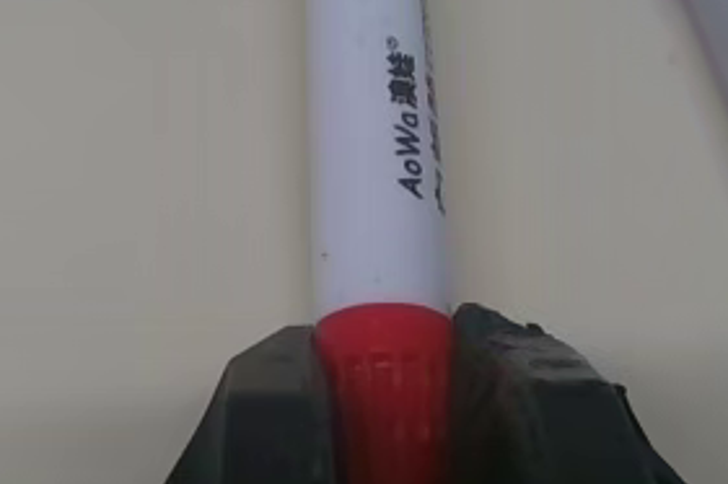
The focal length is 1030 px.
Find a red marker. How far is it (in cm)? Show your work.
Position in the image: (379, 182)
Endpoints: (312, 175), (439, 169)
Size in pixels = sqrt((439 - 312)^2 + (175 - 169)^2) = 127 px
Physical size ≈ 1.3 cm
Depth = focal length * physical size / size in pixels = 1030 * 1.3 / 127 = 10.5 cm
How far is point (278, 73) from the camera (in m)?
0.137
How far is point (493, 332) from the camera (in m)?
0.088
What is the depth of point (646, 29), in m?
0.146
